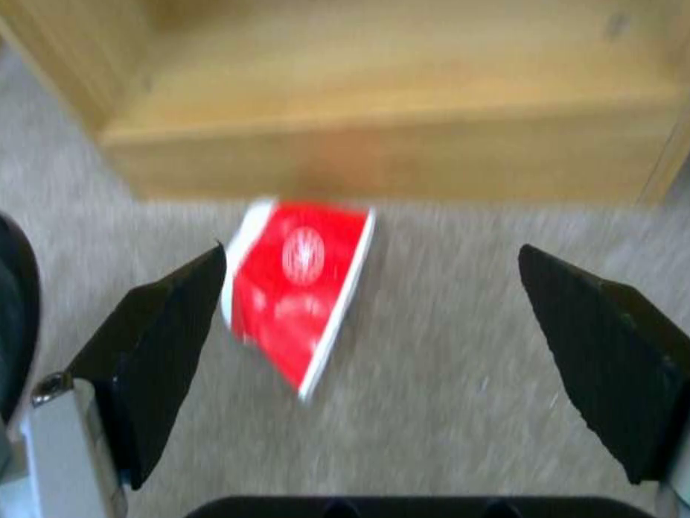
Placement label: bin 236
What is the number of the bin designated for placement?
Bin 236.
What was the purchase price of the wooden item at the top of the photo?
The purchase price of the wooden item cannot be determined from the photo.
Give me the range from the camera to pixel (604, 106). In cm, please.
~29 centimeters
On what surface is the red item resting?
On the grey carpet.
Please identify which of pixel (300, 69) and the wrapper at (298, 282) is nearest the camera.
The wrapper at (298, 282)
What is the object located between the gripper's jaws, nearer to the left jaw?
It appears to be a red and white packet or wrapper with a pale round emblem.
